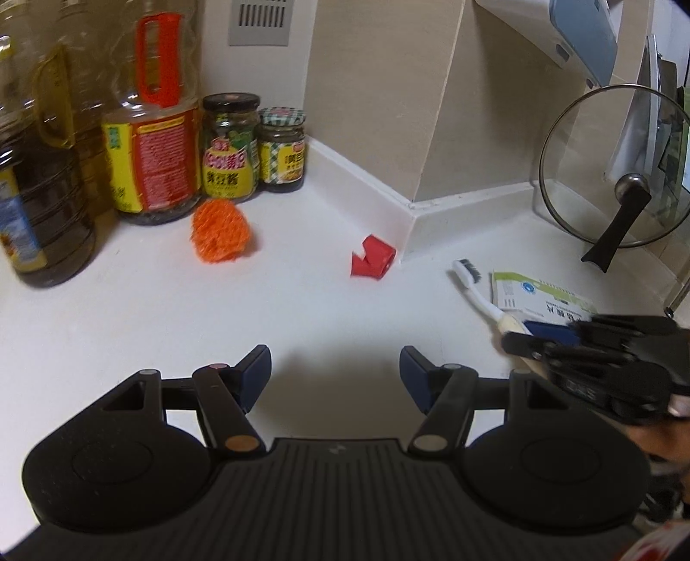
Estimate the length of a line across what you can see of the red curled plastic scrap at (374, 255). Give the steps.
Physical size ≈ 3.8 cm
Endpoints: (361, 277), (383, 241)
Size in the image = √((383 − 361)² + (277 − 241)²) = 42 px
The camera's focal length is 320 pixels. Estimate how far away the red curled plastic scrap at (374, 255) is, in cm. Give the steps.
Distance = focal length × physical size / size in the image = 320 × 3.8 / 42 = 29.0 cm
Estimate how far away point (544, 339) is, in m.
0.204
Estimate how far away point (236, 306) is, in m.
0.250
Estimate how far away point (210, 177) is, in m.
0.334
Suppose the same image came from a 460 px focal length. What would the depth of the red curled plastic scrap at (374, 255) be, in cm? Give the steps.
Distance = focal length × physical size / size in the image = 460 × 3.8 / 42 = 41.6 cm
